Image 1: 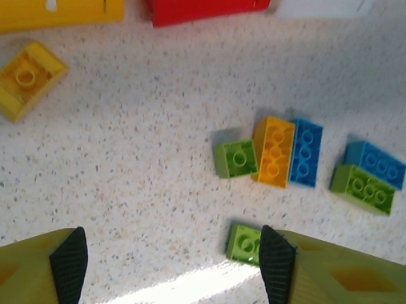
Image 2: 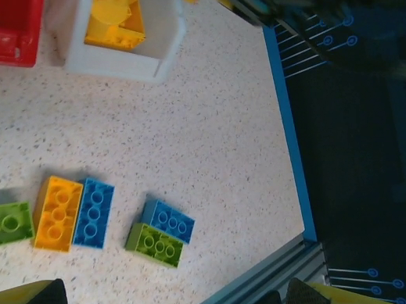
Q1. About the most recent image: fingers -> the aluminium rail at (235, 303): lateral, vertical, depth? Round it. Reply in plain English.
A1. Move the gripper 0.09 meters to the right, 0.29 meters down and 0.26 meters forward.

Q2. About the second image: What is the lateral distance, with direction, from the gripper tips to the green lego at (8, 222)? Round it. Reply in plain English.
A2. Close to 0.14 meters to the left.

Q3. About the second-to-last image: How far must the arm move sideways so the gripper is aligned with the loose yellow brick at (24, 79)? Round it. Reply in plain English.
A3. Best guess: 0.11 meters to the left.

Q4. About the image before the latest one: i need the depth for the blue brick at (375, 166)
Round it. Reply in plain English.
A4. Looks like 0.33 meters.

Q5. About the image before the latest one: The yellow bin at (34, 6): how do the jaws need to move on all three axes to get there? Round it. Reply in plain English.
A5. Approximately 0.10 meters to the left, 0.05 meters up and 0.17 meters forward.

